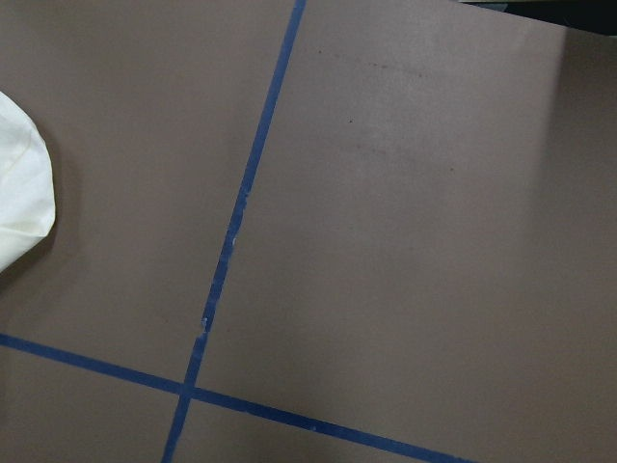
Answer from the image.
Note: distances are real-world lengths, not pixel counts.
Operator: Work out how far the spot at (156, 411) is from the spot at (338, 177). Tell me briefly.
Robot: ~254 mm
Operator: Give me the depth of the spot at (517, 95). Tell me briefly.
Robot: Looks like 403 mm.
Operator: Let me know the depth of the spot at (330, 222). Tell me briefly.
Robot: About 393 mm from the camera.
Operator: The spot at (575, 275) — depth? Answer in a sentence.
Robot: It's 383 mm away.
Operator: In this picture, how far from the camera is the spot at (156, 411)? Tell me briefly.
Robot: Depth: 378 mm.
